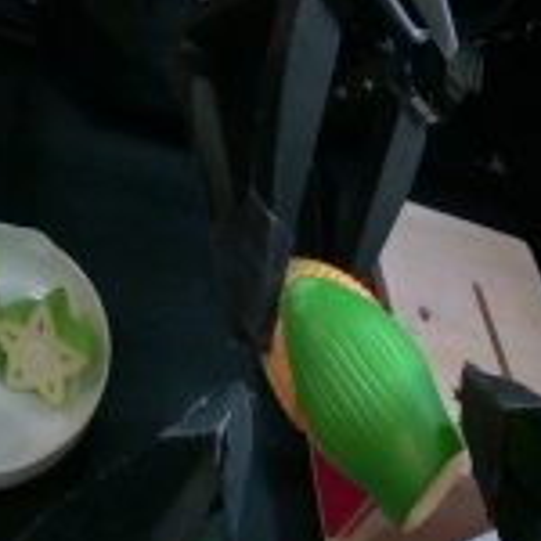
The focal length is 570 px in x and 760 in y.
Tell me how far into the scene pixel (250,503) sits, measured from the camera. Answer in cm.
33.0

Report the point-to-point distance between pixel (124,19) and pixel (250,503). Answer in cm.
28.5

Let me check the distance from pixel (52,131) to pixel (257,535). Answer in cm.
25.9

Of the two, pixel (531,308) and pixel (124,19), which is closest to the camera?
pixel (531,308)

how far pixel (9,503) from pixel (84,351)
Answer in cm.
6.6

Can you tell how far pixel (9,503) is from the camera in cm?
27.6

